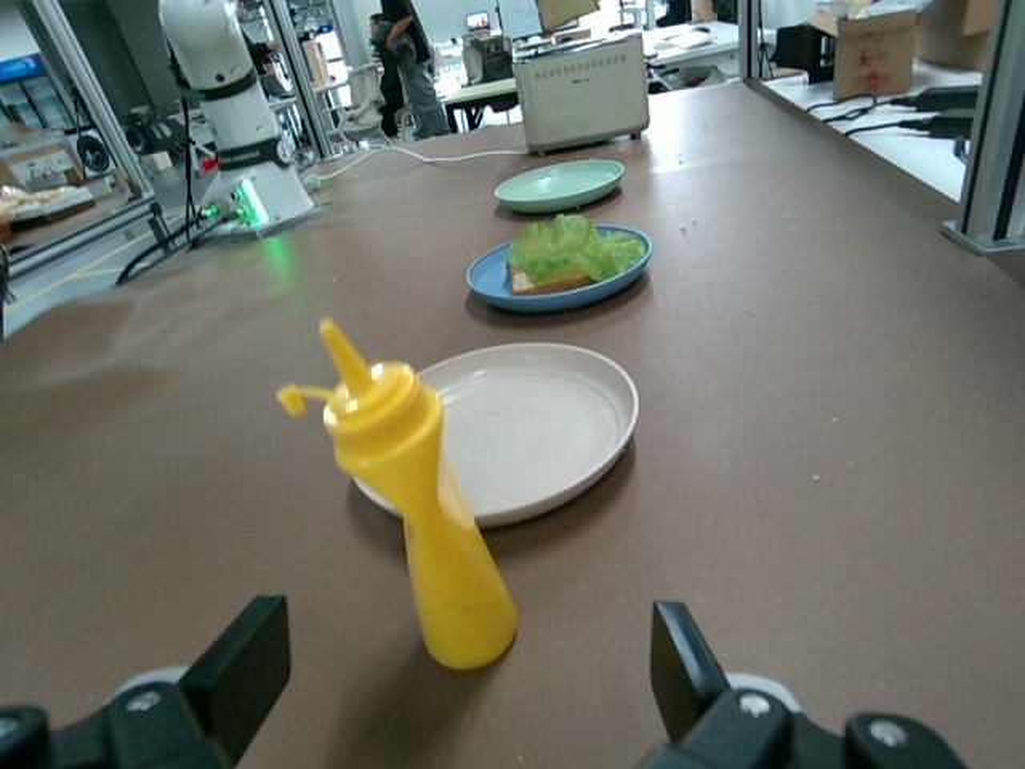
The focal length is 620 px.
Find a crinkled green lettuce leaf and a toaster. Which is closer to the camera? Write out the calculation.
Crinkled green lettuce leaf: pixel (550, 249), depth ≈ 64.6 cm
Toaster: pixel (582, 88), depth ≈ 117.8 cm
Compare the depths: 64.6 < 117.8
Closer to the camera: crinkled green lettuce leaf
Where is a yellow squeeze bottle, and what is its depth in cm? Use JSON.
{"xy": [381, 415], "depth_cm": 21.3}
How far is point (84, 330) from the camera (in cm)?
83.2
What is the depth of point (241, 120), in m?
1.091
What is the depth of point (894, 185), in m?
0.725
